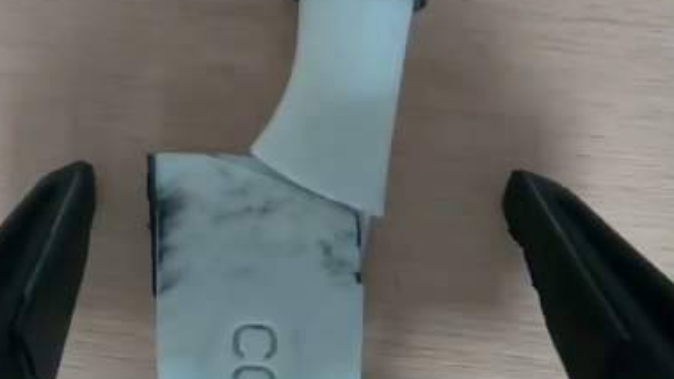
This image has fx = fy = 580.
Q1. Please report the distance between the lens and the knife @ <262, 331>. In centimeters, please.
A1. 12.5 centimeters.

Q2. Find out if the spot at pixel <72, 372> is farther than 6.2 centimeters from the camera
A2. Yes.

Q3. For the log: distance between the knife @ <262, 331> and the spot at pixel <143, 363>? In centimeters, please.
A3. 3.2 centimeters.

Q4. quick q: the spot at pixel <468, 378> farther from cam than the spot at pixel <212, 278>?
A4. Yes.

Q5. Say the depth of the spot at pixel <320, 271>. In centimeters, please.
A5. 12.7 centimeters.

